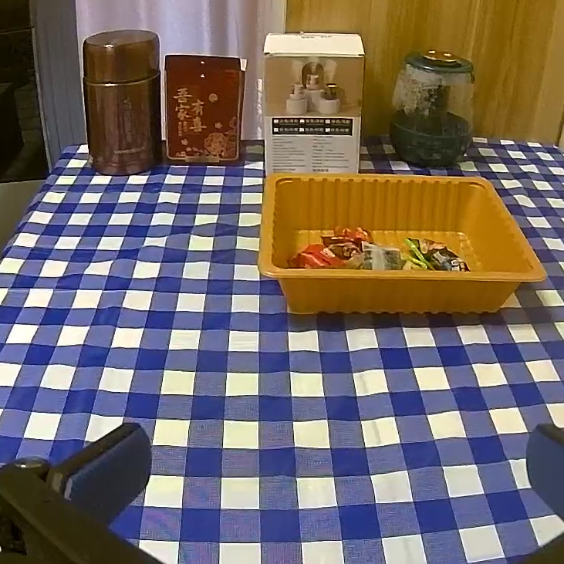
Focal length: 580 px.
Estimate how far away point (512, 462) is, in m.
0.432
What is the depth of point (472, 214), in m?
0.696
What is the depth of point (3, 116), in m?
0.881
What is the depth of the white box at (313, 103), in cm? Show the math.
Actual size ≈ 13.4 cm
Edges: (263, 102), (361, 104)
Size in the image = √((361 - 263)² + (104 - 102)²) = 98 px
Depth = focal length × actual size / size in the image = 580 × 13.4 / 98 = 79.3 cm
